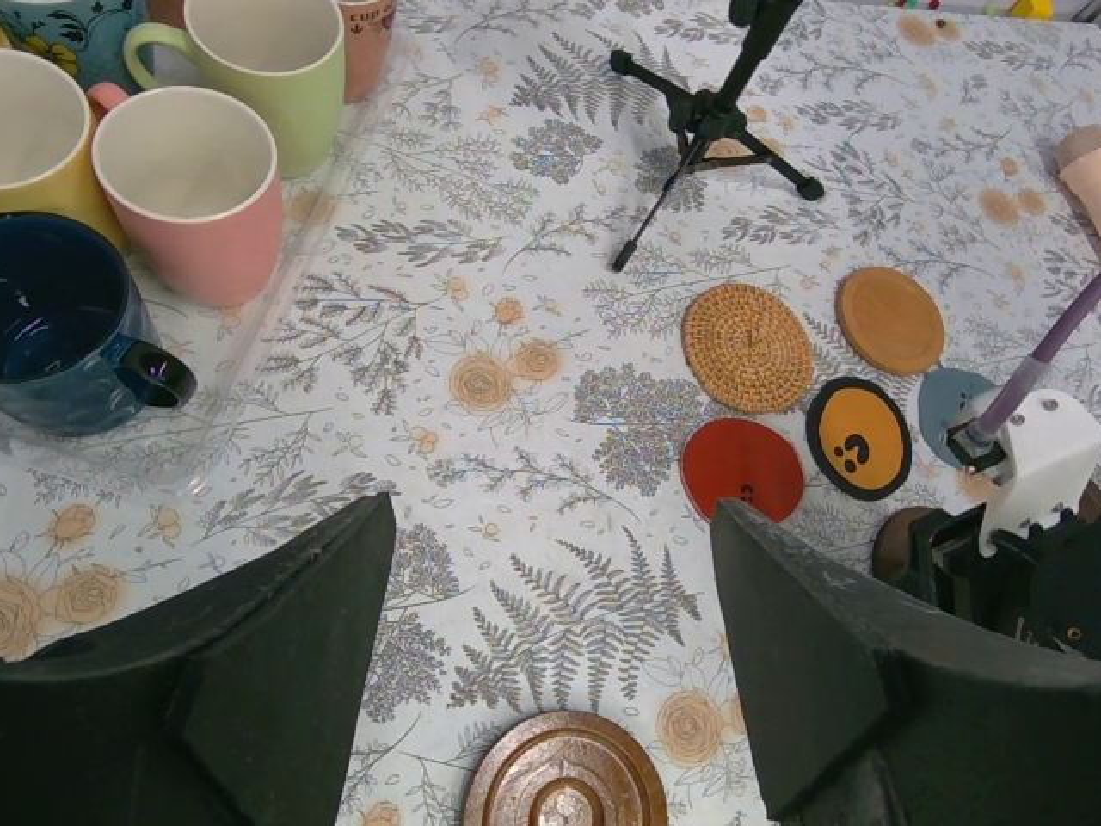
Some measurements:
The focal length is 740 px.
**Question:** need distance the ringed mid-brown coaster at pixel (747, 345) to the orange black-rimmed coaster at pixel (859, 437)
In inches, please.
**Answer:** Approx. 4.0 inches

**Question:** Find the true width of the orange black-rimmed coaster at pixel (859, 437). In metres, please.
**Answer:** Approx. 0.083 metres

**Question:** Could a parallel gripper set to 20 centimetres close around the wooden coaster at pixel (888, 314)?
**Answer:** Yes

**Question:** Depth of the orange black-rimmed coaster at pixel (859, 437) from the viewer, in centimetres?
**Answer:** Approx. 51.7 centimetres

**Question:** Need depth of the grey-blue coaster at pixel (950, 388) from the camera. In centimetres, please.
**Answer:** Approx. 55.5 centimetres

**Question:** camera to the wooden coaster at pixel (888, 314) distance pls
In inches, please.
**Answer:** Approx. 22.0 inches

